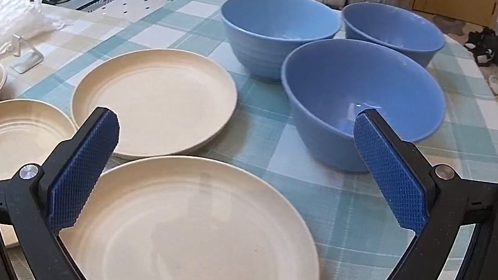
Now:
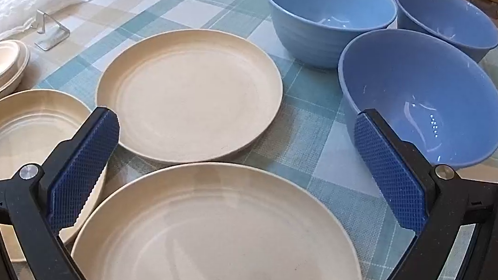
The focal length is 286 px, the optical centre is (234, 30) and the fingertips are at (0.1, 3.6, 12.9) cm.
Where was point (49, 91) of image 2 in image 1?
[30, 101]
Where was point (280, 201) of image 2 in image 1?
[239, 190]
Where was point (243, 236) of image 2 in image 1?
[207, 220]
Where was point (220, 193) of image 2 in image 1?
[184, 183]
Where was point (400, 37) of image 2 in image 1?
[341, 45]
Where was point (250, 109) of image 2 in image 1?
[206, 114]
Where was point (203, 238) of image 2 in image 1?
[171, 222]
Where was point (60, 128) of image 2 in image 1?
[39, 134]
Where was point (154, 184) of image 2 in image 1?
[126, 175]
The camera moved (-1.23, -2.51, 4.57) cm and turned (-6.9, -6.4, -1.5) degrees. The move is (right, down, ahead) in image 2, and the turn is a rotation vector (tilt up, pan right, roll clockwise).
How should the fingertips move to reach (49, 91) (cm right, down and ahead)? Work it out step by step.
Same point in image 1: (30, 101)
Lens distortion: too large to triangulate
Depth by eye ≈ 27.9 cm
Right of the camera ≈ -21.8 cm
Down from the camera ≈ 7.1 cm
Offset = (right, down, depth) - fingertips = (-21.8, 7.1, 27.9) - (0.1, 3.6, 12.9) = (-21.9, 3.5, 15.0) cm
Between the fingers? no
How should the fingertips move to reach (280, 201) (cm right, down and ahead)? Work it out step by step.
Same point in image 1: (239, 190)
Lens distortion: too large to triangulate
Depth by eye ≈ 21.0 cm
Right of the camera ≈ 3.9 cm
Down from the camera ≈ 14.5 cm
Offset = (right, down, depth) - fingertips = (3.9, 14.5, 21.0) - (0.1, 3.6, 12.9) = (3.8, 10.9, 8.1) cm
Between the fingers? no
